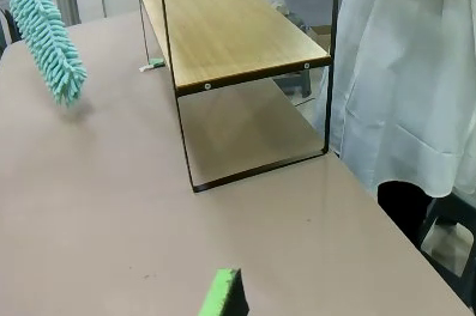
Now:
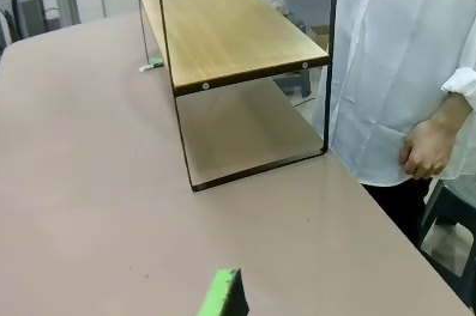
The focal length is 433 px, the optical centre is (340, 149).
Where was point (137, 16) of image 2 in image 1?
[137, 16]
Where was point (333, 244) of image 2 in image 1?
[334, 245]
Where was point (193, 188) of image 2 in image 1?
[194, 189]
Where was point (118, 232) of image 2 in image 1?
[119, 232]
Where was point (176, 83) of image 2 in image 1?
[178, 83]
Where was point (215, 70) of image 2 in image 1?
[217, 70]
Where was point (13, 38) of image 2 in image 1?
[14, 38]
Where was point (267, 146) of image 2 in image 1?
[268, 146]
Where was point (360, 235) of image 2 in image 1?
[361, 235]
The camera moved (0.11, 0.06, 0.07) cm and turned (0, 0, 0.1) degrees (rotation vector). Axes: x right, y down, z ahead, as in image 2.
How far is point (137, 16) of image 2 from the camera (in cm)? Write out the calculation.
In image 1: (137, 16)
Lens distortion: too large to triangulate
Depth ≈ 105.4 cm
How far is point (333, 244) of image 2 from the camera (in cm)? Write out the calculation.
In image 1: (334, 245)
Lens distortion: small
With the camera's turn undone = (334, 245) rotated by (0, 0, -0.1) degrees = (334, 245)
Parallax in x = 334 − 333 = 1 px, too small to triangulate
Depth ≈ 51.5 cm
